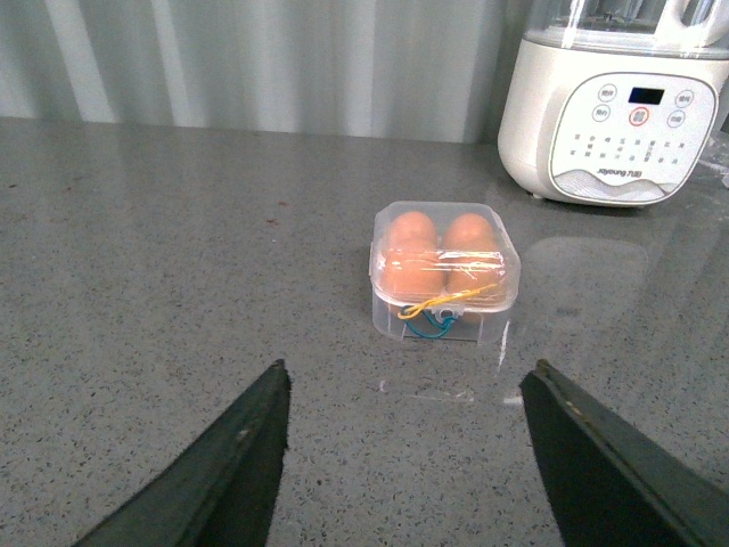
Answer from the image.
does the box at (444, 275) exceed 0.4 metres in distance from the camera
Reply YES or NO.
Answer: NO
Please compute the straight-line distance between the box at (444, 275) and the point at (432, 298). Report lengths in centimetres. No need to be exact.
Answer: 2 centimetres or so.
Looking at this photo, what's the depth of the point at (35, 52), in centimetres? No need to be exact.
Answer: 70 centimetres.
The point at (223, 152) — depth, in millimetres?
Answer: About 649 millimetres.
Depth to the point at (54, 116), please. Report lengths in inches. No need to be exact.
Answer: About 29 inches from the camera.
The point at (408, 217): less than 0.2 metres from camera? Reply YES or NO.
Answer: NO
